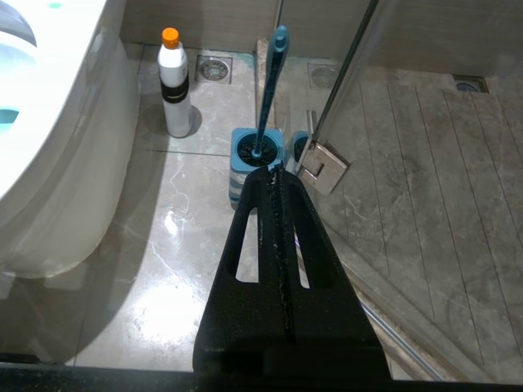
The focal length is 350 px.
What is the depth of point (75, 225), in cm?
56.9
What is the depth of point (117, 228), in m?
0.738
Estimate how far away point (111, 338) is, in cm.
65.1
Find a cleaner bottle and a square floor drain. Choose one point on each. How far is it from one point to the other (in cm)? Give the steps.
Cleaner bottle: pixel (171, 53), depth ≈ 65.4 cm
Square floor drain: pixel (212, 71), depth ≈ 94.5 cm
Gap in the image plane ≈ 9.1 cm
Depth gap = 94.5 - 65.4 = 29.1 cm
Total distance = √(gap in the image plane² + depth gap²) = √(9.1² + 29.1²) = 30.5 cm
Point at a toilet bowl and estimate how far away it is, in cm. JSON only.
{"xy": [14, 89], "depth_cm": 55.8}
